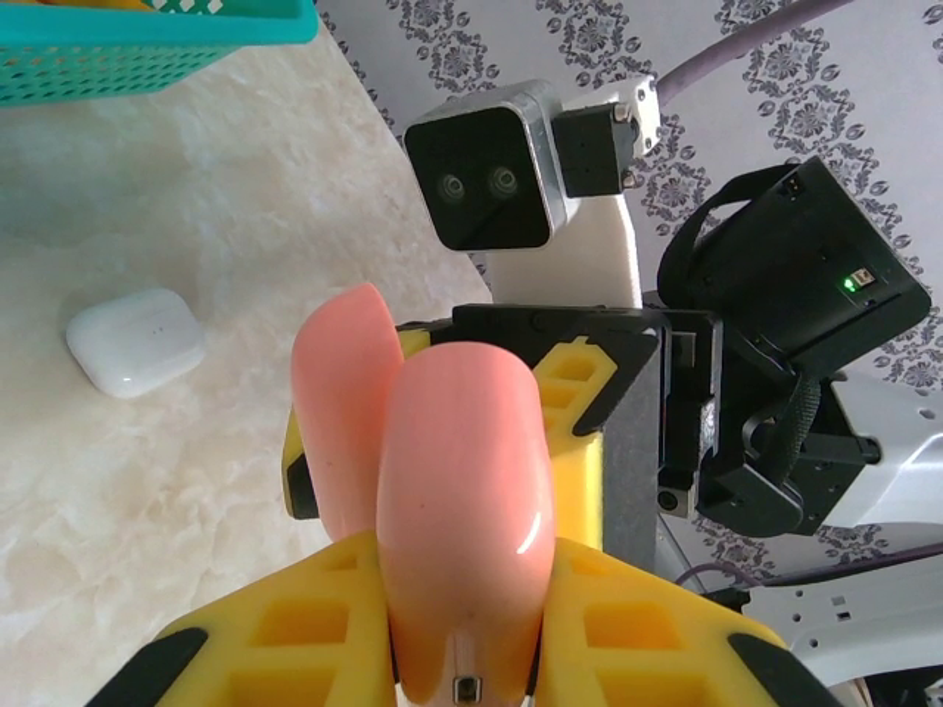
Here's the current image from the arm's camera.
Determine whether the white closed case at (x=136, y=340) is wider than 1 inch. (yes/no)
yes
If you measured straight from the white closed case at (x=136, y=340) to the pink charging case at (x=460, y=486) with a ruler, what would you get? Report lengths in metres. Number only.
0.251
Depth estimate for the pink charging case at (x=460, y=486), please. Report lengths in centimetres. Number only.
6.2
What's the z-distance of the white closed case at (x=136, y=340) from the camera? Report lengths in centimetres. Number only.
26.3
